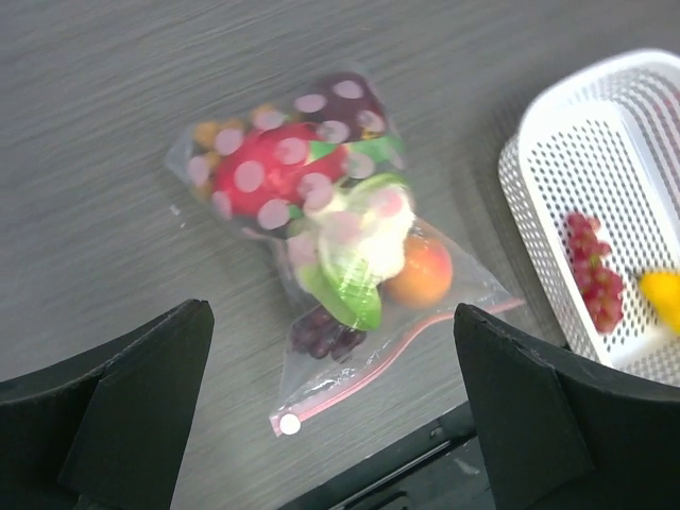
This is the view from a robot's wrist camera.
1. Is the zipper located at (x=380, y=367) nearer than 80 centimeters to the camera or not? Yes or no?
yes
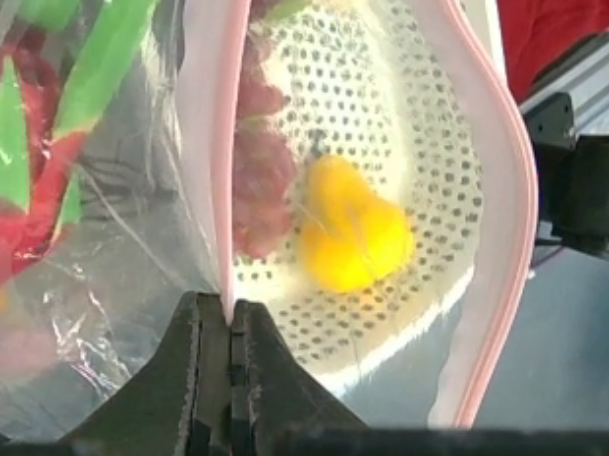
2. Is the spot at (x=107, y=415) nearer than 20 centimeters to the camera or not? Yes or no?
yes
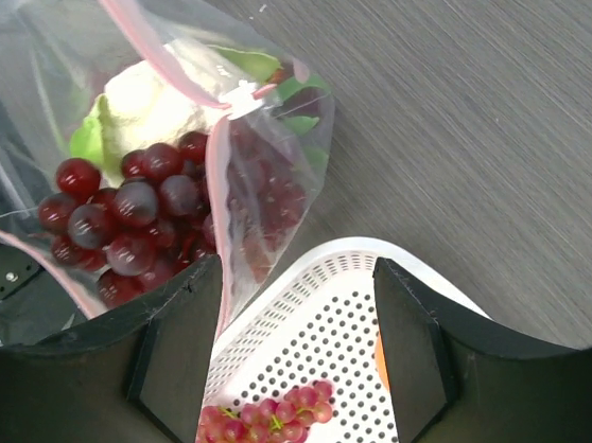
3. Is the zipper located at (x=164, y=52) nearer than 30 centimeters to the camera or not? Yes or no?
yes
